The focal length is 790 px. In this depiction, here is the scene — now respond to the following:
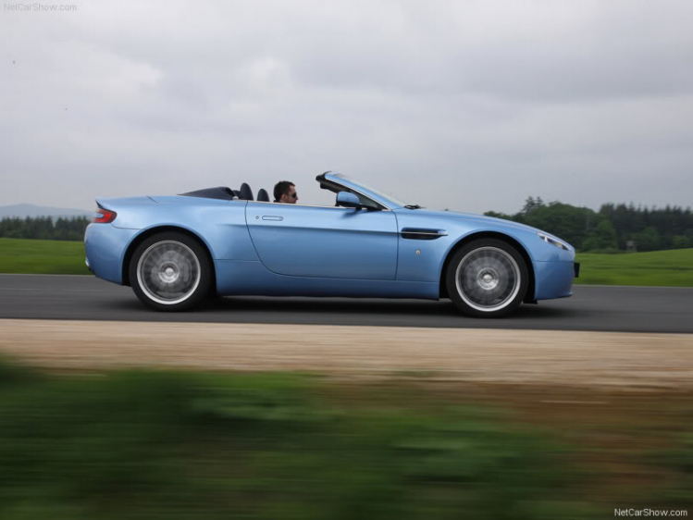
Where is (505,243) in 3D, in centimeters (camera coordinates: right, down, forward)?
(140, -14, 697)

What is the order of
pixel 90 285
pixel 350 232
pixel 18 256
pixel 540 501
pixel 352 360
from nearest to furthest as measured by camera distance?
pixel 540 501 → pixel 352 360 → pixel 350 232 → pixel 90 285 → pixel 18 256

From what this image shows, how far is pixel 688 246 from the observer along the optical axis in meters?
23.1

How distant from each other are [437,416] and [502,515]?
82 cm

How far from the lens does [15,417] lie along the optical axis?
9.56 ft

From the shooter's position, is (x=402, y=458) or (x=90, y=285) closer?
(x=402, y=458)

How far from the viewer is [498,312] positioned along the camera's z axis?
699cm

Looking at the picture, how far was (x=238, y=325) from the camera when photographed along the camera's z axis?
19.5 feet

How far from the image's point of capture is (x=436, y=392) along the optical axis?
3598 millimetres

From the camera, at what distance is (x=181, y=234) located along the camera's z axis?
706 centimetres

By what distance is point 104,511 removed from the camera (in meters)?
2.29

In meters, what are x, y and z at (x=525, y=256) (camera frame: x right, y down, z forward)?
(1.58, -0.03, 7.01)

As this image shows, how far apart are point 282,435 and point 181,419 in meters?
0.40

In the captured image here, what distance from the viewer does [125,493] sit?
239 cm

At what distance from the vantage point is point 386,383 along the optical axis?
374 centimetres

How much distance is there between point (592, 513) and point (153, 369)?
2.05 meters

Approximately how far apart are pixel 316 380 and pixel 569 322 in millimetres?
3702

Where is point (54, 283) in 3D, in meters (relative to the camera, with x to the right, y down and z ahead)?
(-3.72, 0.30, 10.08)

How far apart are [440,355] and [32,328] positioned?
116 inches

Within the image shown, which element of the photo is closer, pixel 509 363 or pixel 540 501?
pixel 540 501

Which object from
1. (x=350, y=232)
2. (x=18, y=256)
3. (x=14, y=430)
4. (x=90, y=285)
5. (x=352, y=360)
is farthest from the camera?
(x=18, y=256)

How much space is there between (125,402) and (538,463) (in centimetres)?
157

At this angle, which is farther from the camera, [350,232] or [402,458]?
[350,232]
